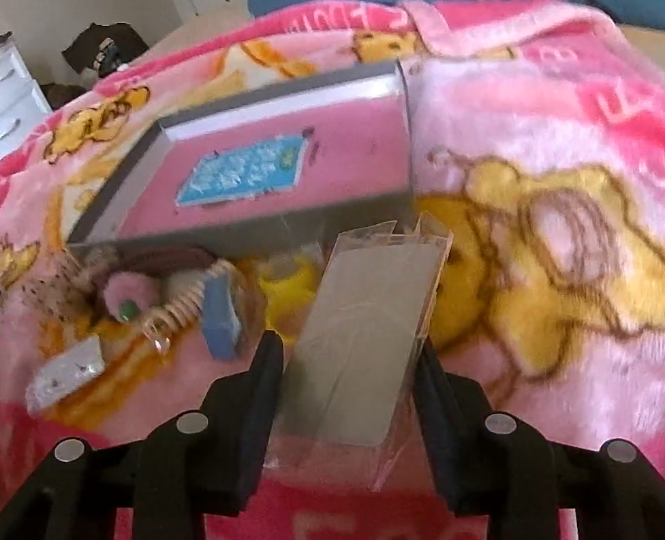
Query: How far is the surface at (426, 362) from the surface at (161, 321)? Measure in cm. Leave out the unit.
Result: 20.1
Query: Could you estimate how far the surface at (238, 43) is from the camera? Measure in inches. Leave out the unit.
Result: 23.9
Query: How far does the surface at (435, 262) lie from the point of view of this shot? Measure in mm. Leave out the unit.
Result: 130
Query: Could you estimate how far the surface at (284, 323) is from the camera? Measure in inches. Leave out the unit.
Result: 9.4
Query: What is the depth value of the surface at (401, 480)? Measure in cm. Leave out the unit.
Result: 16.7
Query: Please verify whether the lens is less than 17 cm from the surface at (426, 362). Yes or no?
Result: Yes.
